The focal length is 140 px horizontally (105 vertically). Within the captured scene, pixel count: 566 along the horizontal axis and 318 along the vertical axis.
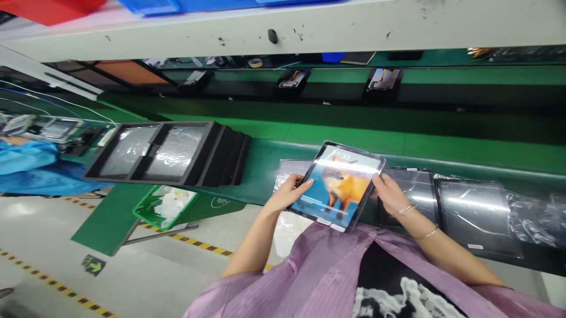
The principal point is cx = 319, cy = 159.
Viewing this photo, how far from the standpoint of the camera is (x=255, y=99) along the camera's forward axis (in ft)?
2.479

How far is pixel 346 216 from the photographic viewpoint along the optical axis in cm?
31.7

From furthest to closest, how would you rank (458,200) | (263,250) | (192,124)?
(192,124) > (458,200) > (263,250)

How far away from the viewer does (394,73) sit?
2.188 ft

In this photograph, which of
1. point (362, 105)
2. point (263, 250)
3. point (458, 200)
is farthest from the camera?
point (362, 105)

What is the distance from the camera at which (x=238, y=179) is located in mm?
584

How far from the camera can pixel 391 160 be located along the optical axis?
515 mm

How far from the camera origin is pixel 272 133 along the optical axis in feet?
2.123

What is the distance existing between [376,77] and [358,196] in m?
0.741

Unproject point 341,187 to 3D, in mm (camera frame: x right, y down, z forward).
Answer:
(51, 88, 329)

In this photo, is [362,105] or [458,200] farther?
[362,105]

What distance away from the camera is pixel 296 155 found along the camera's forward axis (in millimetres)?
593

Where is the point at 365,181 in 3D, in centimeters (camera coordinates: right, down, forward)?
(10.7, 6.9, 32.6)

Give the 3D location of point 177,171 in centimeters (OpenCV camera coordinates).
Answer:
(-46.6, 5.6, 45.9)

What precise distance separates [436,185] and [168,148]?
3.065 ft

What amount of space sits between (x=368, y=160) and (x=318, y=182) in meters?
0.138

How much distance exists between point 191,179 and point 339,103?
0.691 meters

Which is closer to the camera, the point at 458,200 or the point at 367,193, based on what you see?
the point at 367,193

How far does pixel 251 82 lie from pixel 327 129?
0.621m

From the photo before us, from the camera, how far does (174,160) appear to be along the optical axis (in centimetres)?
47.9

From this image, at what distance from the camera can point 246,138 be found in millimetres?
630

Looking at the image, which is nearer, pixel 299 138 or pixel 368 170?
pixel 368 170

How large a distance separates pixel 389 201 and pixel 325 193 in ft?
0.445
